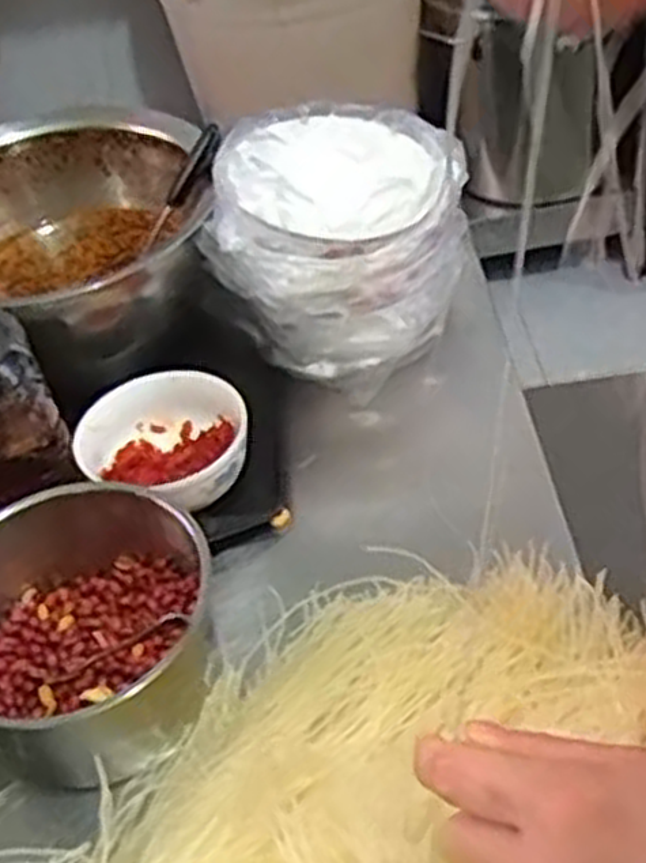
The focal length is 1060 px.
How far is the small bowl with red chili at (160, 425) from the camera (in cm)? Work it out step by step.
Endpoints: (72, 440), (248, 440)
Actual size ≈ 13.2 cm
Size in pixels = 248 - 72 = 176 px
Depth = focal length * actual size / size in pixels = 1060 * 13.2 / 176 = 79.5 cm
